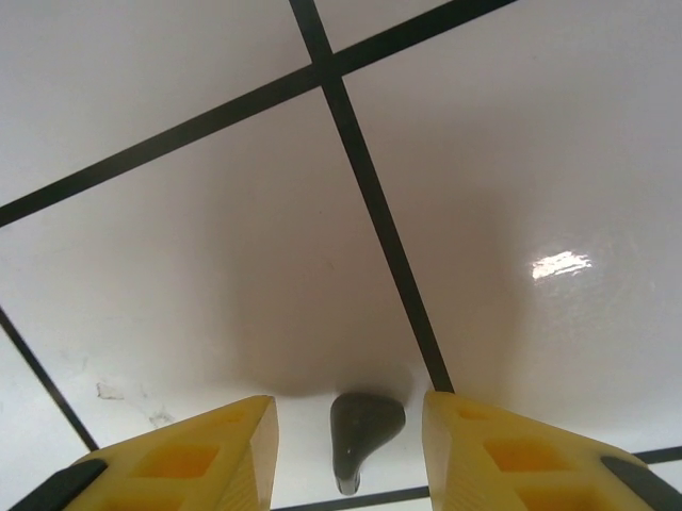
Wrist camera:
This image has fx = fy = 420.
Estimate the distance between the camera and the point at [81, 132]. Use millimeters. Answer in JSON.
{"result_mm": 84}
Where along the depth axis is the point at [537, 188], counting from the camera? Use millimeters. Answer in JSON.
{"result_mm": 76}
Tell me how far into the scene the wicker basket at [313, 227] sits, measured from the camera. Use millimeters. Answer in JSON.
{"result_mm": null}
